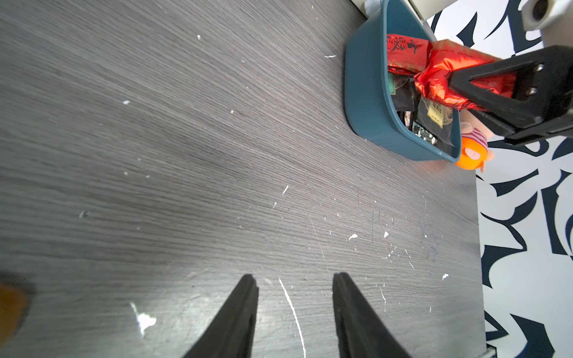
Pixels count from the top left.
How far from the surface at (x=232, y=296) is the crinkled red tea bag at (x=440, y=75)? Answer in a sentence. As the crow flies, the crinkled red tea bag at (x=440, y=75) to the surface at (x=232, y=296) is 26.6 centimetres.
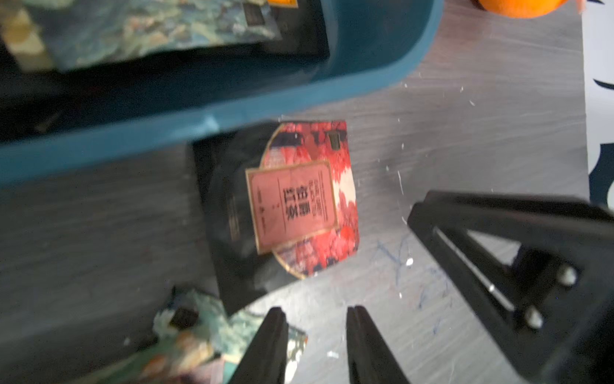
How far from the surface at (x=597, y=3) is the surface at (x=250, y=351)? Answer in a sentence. As the crow flies, the surface at (x=250, y=351) to the surface at (x=597, y=3) is 62.6 centimetres.
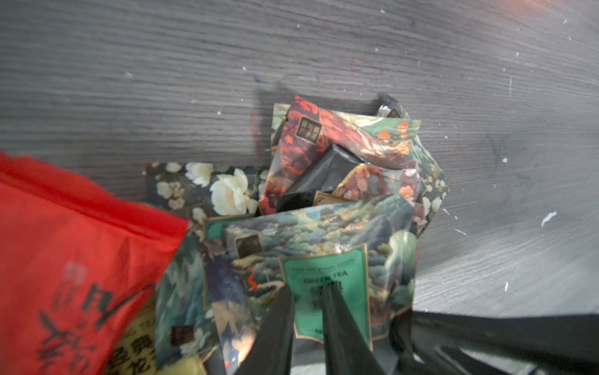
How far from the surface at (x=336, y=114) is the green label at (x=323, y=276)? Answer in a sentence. As the crow flies, the green label at (x=323, y=276) to the surface at (x=336, y=114) is 6.4 centimetres.
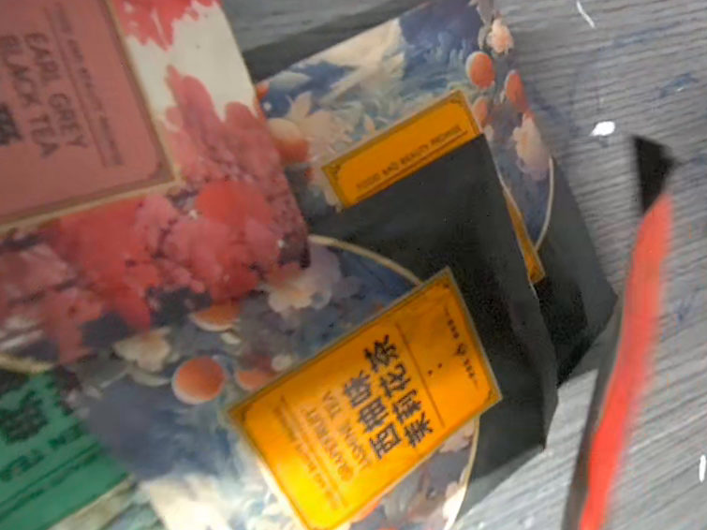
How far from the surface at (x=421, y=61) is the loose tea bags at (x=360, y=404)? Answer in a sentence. As the crow flies, the loose tea bags at (x=360, y=404) to the surface at (x=421, y=61) is 7.0 centimetres.
